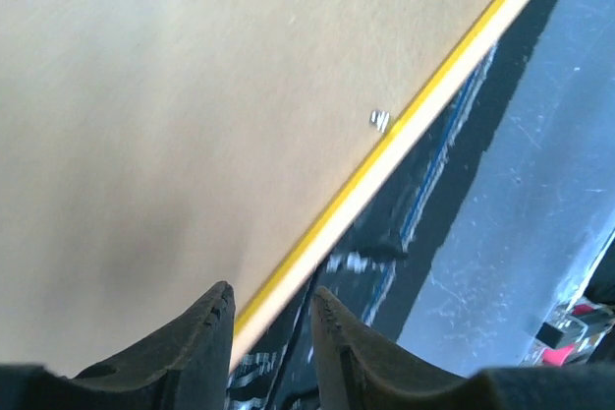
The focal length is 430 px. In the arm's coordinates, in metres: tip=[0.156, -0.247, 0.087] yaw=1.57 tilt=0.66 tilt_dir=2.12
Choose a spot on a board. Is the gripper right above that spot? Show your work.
Board: pixel (121, 145)
Going straight down, the gripper lands at: (197, 221)
Gap right in the image ≈ -0.027 m
Gap up in the image ≈ 0.040 m
Image right, in the arm's axes = (cos(yaw), sin(yaw)) = (cos(1.57), sin(1.57)) = (0.001, 1.000)
Image up, in the arm's axes = (-sin(yaw), cos(yaw)) = (-1.000, 0.001)
Move = gap right × image right + gap up × image up = -0.027 × (0.001, 1.000) + 0.040 × (-1.000, 0.001) = (-0.040, -0.027) m
New position = tip + move = (0.156, -0.247) + (-0.040, -0.027) = (0.116, -0.274) m
Distance to move = √((-0.040)² + (-0.027)²) = 0.048 m
Lined up (within 0.02 m)? 0.048 ≥ 0.02, so no
